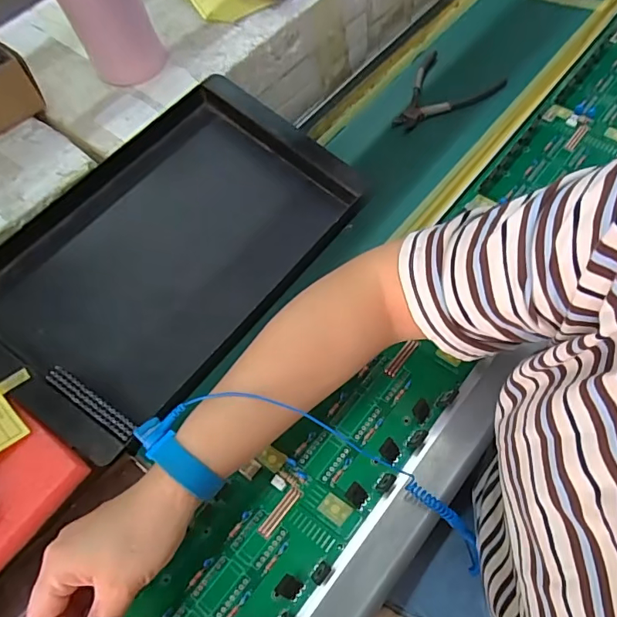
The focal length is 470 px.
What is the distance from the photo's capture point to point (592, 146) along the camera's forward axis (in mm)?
544

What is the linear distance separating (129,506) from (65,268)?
28.2 centimetres

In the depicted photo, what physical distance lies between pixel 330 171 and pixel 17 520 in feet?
1.397

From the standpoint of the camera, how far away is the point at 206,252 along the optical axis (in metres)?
0.519

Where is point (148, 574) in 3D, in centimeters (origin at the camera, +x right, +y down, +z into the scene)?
(-9.9, 16.8, 28.9)

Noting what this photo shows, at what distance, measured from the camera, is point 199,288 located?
1.655 feet

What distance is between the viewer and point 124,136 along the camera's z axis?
0.570 metres

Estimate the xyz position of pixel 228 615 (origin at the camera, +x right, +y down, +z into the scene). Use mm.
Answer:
(-61, 242, 349)

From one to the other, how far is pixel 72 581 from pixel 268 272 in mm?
320

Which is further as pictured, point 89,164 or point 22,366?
point 89,164

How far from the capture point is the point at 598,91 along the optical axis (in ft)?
1.922

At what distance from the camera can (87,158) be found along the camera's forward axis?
55.3 centimetres

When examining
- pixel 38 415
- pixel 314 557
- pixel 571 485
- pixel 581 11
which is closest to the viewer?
pixel 571 485

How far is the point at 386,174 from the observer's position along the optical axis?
1.820ft

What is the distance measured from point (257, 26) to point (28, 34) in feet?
0.916

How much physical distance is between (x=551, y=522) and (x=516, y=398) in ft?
0.291

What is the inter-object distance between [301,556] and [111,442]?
0.186 metres

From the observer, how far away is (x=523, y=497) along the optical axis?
262 mm

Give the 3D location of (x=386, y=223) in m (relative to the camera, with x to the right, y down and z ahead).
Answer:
(0.090, -0.088, 0.530)

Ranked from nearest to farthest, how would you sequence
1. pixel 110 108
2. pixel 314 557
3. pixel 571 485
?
pixel 571 485 → pixel 314 557 → pixel 110 108

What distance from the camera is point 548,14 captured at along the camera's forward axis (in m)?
0.671

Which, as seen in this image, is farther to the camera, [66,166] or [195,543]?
[66,166]

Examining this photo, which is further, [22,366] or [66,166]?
[66,166]
